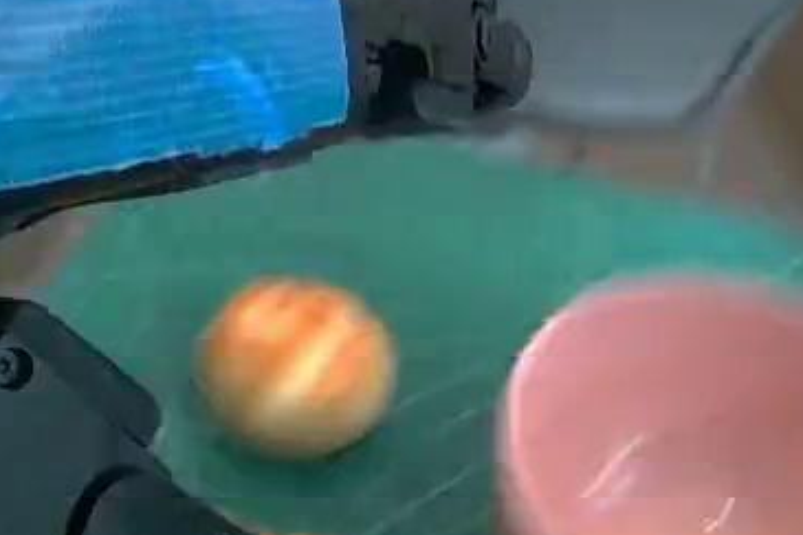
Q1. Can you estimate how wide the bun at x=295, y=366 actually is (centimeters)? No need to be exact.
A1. 8 cm, roughly.

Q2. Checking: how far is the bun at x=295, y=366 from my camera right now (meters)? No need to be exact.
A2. It's about 0.33 m away.

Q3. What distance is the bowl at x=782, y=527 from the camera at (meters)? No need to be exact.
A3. Looks like 0.34 m.

